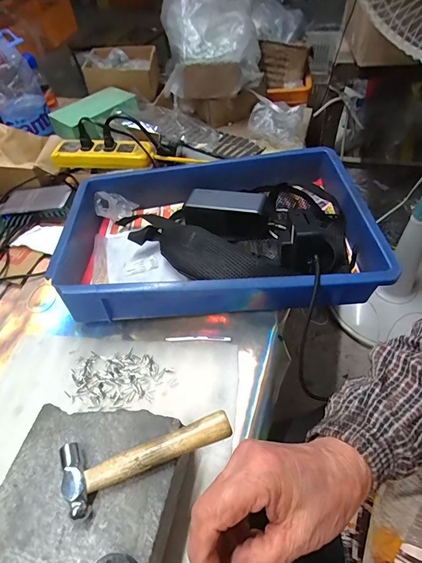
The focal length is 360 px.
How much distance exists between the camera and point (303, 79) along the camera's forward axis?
1.00m

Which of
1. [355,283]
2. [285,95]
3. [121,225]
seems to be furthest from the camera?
[285,95]

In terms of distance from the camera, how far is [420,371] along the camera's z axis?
282 mm

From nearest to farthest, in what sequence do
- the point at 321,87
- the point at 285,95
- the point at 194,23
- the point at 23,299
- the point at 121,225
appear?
the point at 23,299
the point at 121,225
the point at 194,23
the point at 285,95
the point at 321,87

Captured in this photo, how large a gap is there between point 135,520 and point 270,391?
20.2 cm

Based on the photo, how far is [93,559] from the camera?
0.28 meters

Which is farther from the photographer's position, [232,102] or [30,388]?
[232,102]

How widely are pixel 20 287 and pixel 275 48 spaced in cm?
87.0

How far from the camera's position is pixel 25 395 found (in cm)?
43.5

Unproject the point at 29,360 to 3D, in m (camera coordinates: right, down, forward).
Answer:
(-0.236, 0.103, 0.463)

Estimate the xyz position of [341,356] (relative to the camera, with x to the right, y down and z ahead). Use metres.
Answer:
(0.373, 0.215, 1.017)

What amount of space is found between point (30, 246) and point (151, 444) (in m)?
0.42

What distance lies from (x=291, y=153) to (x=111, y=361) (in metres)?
0.43

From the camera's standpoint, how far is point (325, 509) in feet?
0.69

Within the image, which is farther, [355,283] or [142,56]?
[142,56]

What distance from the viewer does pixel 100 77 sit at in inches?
30.24

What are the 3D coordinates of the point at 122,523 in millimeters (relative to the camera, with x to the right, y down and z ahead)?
(-74, 202, 297)

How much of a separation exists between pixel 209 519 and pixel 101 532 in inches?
6.17

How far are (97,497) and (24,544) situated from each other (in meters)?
0.06

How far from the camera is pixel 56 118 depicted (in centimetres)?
71.6

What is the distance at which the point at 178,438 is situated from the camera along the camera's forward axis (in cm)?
32.2

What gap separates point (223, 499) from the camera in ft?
0.64
